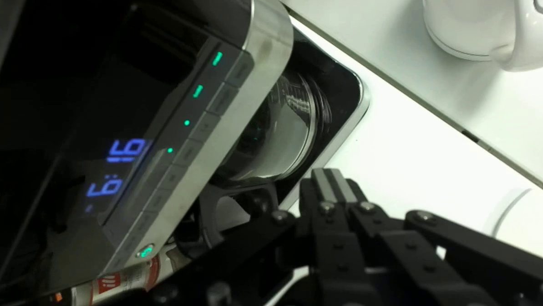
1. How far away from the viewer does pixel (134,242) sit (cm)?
19.0
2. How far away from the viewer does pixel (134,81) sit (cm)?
11.8
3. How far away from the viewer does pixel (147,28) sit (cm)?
10.8
